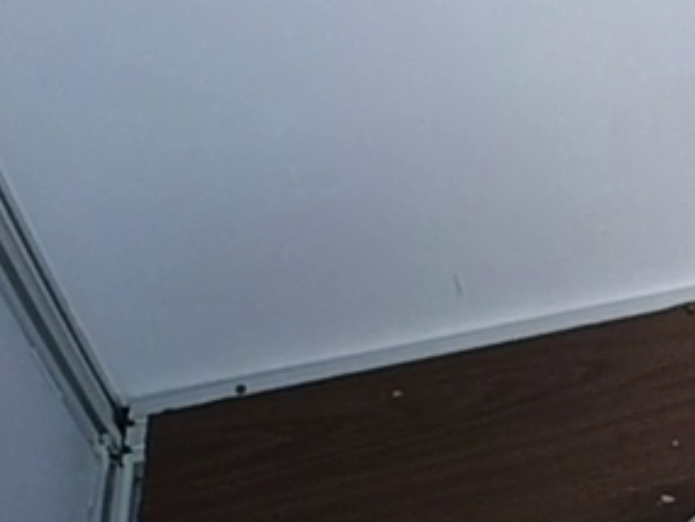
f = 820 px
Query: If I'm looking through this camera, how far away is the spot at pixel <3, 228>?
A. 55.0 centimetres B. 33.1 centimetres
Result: A
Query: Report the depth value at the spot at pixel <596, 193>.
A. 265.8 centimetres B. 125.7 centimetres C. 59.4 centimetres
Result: C
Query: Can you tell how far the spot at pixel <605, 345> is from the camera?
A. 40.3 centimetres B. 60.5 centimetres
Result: B
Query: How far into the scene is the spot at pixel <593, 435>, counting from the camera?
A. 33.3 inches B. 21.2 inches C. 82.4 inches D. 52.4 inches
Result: B
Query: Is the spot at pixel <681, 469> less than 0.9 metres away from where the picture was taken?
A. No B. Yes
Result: B
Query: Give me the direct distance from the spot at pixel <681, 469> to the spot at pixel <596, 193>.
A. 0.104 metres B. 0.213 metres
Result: B
